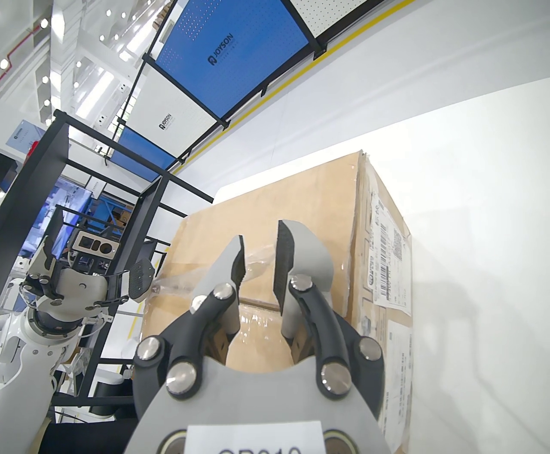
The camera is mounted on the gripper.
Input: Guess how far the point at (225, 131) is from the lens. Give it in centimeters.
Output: approximately 288.7 centimeters
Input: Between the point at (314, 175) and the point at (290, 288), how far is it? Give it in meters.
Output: approximately 0.117 meters
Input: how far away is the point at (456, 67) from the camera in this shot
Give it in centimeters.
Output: approximately 93.7 centimeters
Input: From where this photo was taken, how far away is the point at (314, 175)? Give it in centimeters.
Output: approximately 17.5 centimeters
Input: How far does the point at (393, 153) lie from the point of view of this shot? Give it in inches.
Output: approximately 12.3 inches
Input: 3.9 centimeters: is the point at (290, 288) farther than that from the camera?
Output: yes
